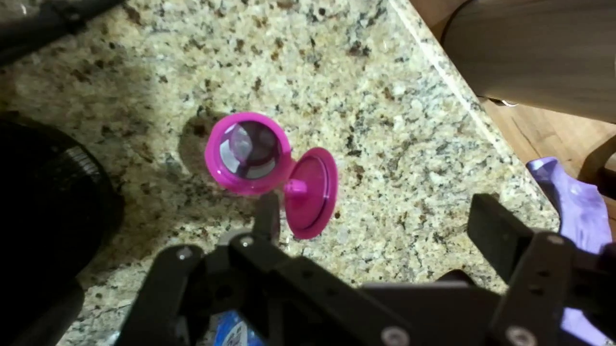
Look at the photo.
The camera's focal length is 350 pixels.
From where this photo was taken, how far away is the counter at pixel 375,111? 25.6 centimetres
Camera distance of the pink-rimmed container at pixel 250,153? 23.4 centimetres
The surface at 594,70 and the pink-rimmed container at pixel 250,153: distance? 61.6 centimetres
